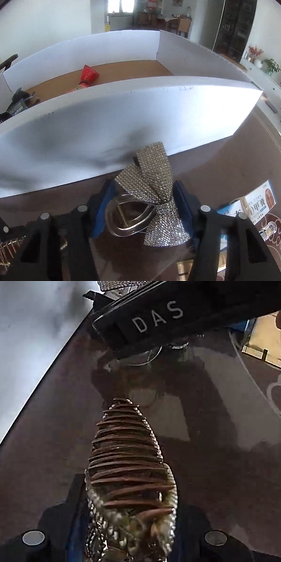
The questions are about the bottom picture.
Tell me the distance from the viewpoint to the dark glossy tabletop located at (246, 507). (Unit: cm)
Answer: 12.8cm
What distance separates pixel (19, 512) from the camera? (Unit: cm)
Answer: 12.0cm
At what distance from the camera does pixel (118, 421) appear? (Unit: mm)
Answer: 122mm
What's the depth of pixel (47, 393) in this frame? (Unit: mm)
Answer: 163mm
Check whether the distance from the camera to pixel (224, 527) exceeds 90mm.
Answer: Yes
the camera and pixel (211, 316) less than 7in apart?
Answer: Yes
